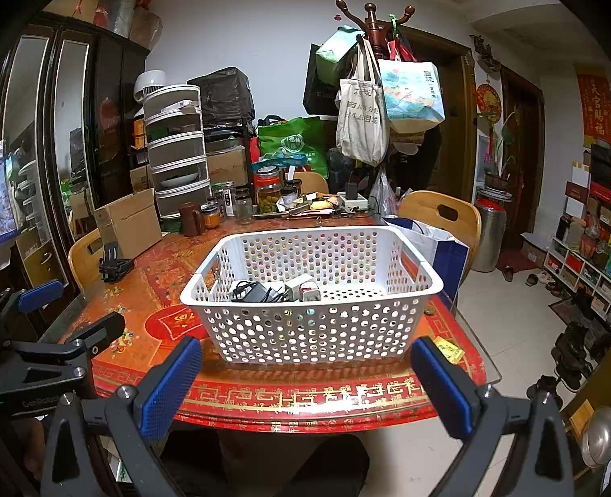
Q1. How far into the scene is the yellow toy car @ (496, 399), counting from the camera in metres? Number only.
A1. not in the image

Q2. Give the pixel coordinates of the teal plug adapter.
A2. no teal plug adapter in this image

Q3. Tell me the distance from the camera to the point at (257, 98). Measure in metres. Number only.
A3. 1.492

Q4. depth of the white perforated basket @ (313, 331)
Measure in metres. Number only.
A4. 0.269

